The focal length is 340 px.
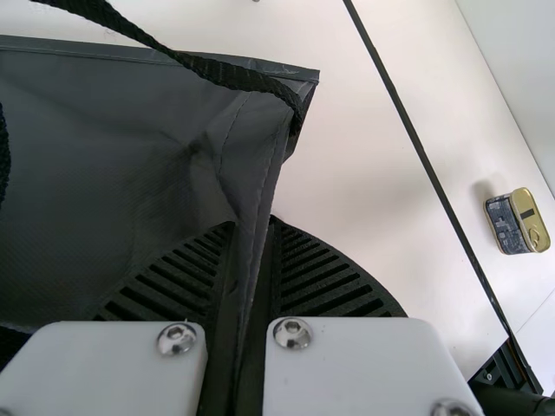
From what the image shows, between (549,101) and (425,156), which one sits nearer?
(425,156)

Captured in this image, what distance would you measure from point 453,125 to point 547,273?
30.6cm

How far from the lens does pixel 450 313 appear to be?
1.493ft

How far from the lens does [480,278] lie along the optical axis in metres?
0.501

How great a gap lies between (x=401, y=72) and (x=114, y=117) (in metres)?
0.441

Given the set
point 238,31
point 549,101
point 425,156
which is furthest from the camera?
point 549,101

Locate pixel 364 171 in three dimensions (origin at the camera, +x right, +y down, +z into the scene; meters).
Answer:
(0.116, -0.042, 0.449)

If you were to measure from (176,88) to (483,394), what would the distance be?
475 mm

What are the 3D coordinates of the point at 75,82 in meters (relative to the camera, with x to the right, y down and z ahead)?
(-0.168, -0.100, 0.279)

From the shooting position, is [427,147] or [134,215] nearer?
[134,215]

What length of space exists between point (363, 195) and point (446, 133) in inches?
8.75

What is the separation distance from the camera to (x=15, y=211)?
0.774 feet

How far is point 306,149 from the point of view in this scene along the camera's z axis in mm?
414

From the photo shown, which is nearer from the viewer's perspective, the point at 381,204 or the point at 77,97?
the point at 77,97

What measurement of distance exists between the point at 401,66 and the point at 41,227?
529mm

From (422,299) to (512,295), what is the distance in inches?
7.76

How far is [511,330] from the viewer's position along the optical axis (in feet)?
1.644

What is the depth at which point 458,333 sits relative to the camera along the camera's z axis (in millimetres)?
452

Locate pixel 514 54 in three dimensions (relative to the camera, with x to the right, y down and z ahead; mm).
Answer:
(444, -278, 626)

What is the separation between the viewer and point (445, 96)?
571mm

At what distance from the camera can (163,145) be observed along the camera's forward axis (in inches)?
11.29

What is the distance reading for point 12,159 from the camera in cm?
25.3

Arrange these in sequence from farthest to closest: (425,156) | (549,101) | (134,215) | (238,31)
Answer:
(549,101), (425,156), (238,31), (134,215)
